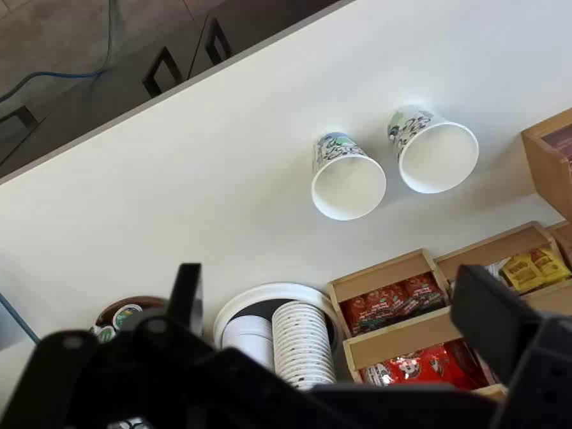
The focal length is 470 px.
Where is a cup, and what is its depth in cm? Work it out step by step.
Position in the image: (435, 142)
Edges: (387, 132), (469, 173)
Span in pixels = √((469 - 387)² + (173 - 132)²) = 92 px
Physical span ≈ 11.0 cm
Distance from the camera = focal length × physical span / span in pixels = 470 × 11.0 / 92 = 56.2 cm
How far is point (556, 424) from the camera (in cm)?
7.7
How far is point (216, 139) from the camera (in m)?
0.64
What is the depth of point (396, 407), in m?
0.09
